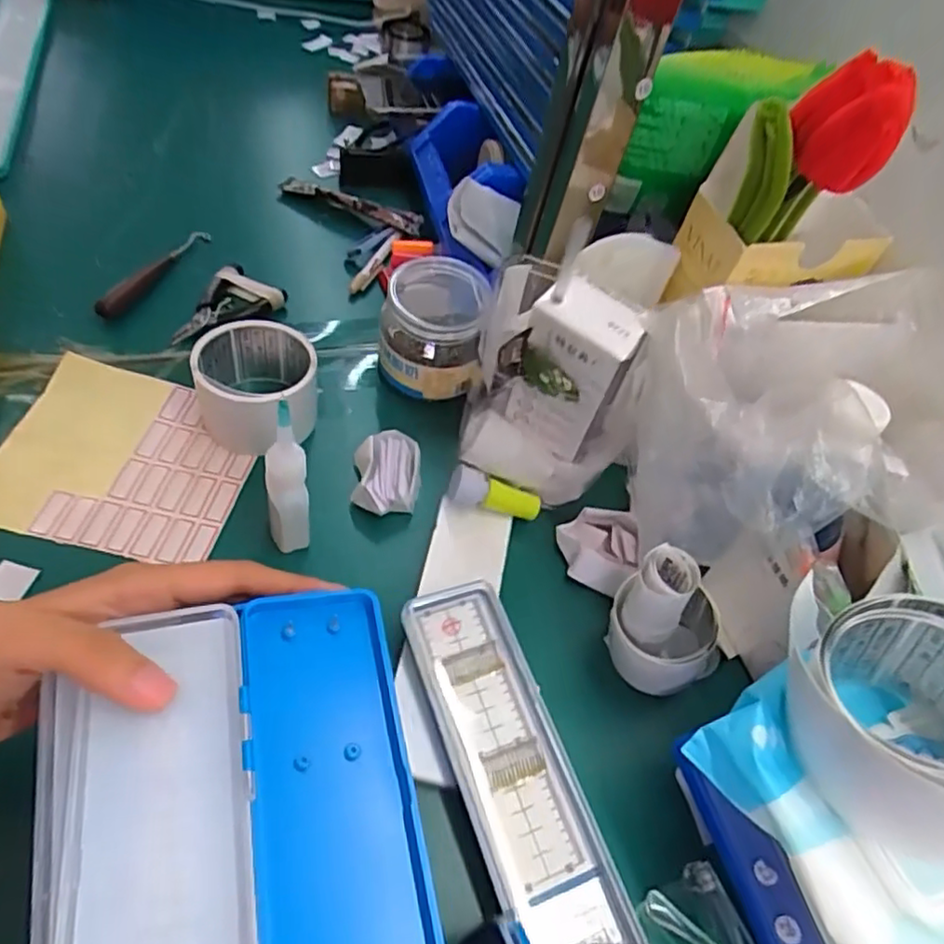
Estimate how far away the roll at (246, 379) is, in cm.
43.1
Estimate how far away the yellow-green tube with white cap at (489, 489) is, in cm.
42.0
